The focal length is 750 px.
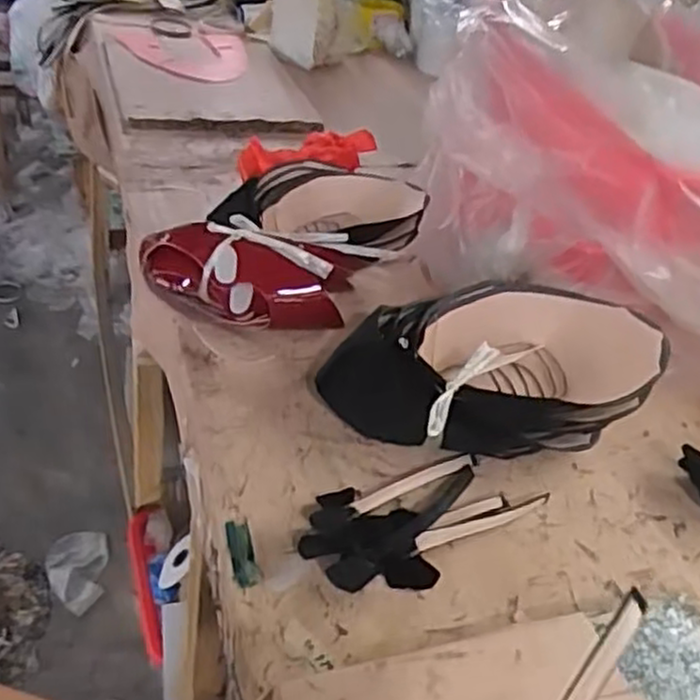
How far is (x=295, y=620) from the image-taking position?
49.7 centimetres

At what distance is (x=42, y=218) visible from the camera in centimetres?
206.8

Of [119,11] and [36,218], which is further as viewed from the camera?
[36,218]

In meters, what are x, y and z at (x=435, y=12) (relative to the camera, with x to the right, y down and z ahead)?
(0.173, -0.686, 1.521)

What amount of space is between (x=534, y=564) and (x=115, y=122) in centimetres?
88.1

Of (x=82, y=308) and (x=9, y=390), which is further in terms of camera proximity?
(x=82, y=308)

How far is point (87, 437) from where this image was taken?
157.4 centimetres

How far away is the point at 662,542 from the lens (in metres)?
0.604

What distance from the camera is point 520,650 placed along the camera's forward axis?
48.2 centimetres

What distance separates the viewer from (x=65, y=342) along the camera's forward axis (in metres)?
1.797

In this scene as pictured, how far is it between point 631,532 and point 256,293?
39.0 centimetres

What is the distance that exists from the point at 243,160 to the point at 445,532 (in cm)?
59.9

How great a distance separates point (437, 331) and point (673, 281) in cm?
23.3

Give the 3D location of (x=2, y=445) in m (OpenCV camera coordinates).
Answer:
(-0.714, 0.196, 1.535)

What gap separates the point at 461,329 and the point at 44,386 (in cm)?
126.2

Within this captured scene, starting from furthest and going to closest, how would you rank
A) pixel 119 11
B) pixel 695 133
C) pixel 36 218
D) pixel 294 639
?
pixel 36 218 > pixel 119 11 > pixel 695 133 > pixel 294 639

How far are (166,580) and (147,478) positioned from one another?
154 mm

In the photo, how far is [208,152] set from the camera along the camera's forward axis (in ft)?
3.440

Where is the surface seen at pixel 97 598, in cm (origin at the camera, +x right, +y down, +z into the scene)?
(-43.3, 42.6, 128.2)

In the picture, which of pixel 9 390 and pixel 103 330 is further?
pixel 103 330

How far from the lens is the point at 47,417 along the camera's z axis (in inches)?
63.12

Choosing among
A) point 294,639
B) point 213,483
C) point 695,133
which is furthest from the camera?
point 695,133

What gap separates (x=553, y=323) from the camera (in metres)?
0.704
